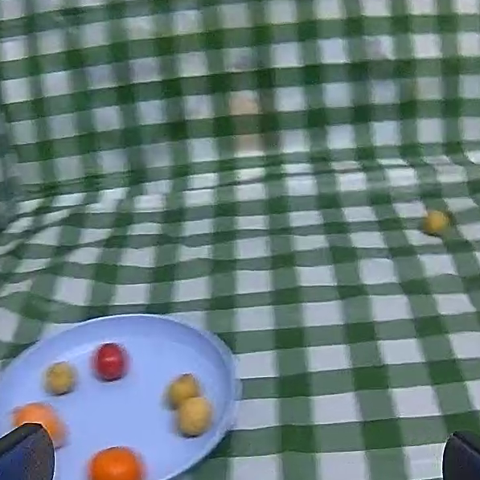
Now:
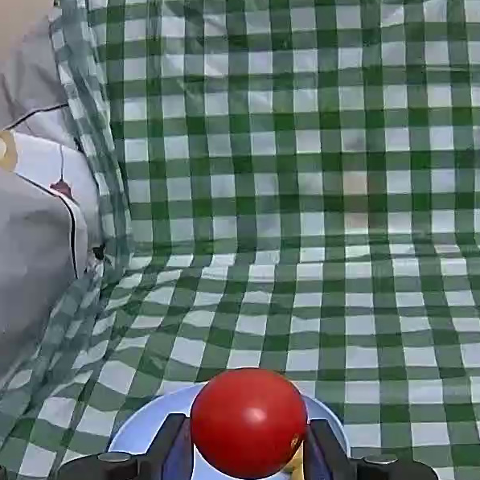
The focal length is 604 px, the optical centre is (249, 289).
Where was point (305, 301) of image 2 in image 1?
[194, 229]
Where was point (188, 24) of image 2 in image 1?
out of view
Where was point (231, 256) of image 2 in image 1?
[120, 190]
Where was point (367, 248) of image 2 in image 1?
[260, 170]
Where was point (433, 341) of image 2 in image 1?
[331, 259]
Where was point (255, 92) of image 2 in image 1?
[135, 19]
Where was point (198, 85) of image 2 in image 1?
[76, 17]
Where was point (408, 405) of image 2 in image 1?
[304, 328]
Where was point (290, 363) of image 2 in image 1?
[177, 293]
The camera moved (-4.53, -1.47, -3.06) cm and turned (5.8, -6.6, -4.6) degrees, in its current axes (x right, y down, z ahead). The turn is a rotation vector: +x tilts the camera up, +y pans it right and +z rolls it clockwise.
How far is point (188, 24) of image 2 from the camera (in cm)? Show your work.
In image 1: out of view, so can't triangulate
Depth ≈ 77.3 cm
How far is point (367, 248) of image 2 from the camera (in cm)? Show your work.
In image 1: (260, 170)
Lens distortion: small
With the camera's turn undone = (260, 170) rotated by (-5.8, 6.6, 4.6) degrees = (336, 236)
Disparity in x = 336 − 367 = -31 px
Pixels from centre = 336 − 249 = 87 px
Depth = (focal length × move right − pixels from centre × move ahead) ÷ disparity = (604 × (-4.53) − 87 × (-3.06)) ÷ (-31) = (-2736.12 − (-266.22)) ÷ (-31) = -2469.9 ÷ (-31) = 79.7 cm
